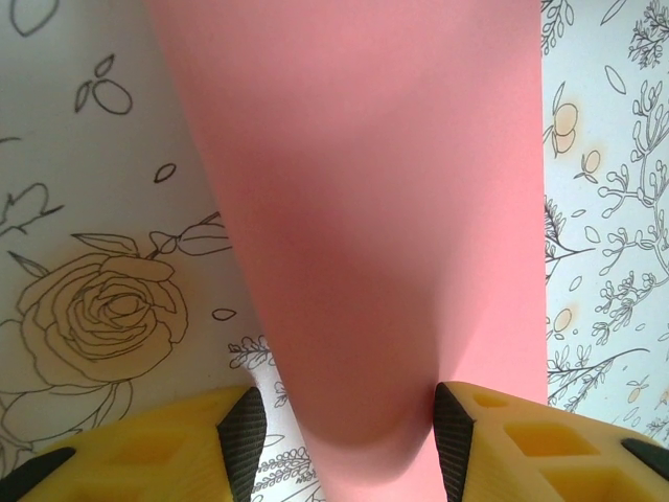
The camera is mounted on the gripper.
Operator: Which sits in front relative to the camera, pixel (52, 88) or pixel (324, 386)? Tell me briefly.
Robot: Pixel (52, 88) is closest.
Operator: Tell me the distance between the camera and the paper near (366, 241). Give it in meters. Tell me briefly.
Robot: Looks like 0.086 metres.
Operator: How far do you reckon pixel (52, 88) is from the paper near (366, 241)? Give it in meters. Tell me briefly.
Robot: roughly 0.059 metres
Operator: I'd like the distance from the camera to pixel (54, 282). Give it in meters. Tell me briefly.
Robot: 0.067 metres.
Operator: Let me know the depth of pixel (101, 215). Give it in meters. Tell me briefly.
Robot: Looks like 0.067 metres.
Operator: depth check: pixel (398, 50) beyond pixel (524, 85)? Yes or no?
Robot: No.
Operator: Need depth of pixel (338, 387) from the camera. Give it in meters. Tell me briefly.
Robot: That's 0.095 metres.
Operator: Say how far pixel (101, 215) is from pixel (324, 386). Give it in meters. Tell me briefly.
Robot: 0.058 metres or so.
